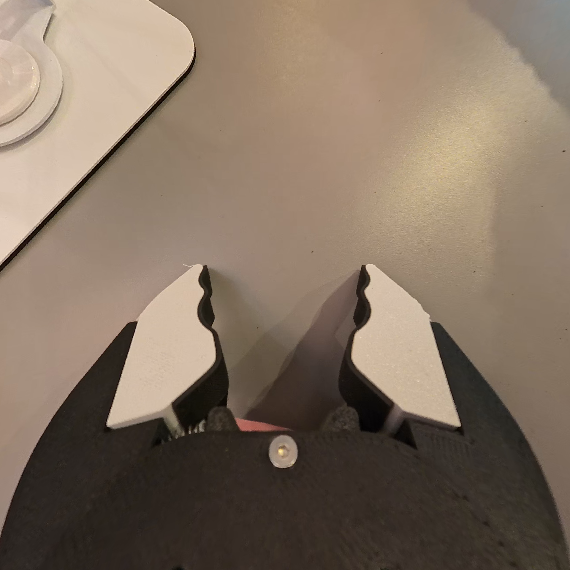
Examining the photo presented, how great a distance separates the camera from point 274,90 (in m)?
0.161

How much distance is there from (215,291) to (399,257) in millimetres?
112

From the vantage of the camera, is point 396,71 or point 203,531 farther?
point 396,71

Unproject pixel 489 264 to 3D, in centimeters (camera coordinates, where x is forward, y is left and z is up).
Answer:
(14.2, -12.2, 1.2)

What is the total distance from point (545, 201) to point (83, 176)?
28.6 centimetres

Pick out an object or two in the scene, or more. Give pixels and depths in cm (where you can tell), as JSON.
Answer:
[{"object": "white mat", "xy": [101, 77], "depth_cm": 15.8}, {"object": "grey table", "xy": [308, 154], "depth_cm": 15.4}, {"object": "round clear disc", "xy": [15, 83]}]

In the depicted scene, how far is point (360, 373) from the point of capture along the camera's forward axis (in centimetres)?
6.8

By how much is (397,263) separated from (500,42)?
17.8 cm

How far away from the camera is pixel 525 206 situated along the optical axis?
0.148 m

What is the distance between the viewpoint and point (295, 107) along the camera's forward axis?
0.521ft

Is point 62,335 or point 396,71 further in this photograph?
point 396,71

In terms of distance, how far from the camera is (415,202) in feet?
0.488

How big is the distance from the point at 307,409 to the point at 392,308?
76mm

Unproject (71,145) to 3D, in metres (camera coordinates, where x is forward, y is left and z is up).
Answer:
(0.150, 0.134, 0.088)

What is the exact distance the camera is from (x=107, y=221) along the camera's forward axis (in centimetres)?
14.6

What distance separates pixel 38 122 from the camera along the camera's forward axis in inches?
5.81

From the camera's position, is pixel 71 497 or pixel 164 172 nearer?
pixel 71 497

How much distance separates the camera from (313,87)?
16.1 cm
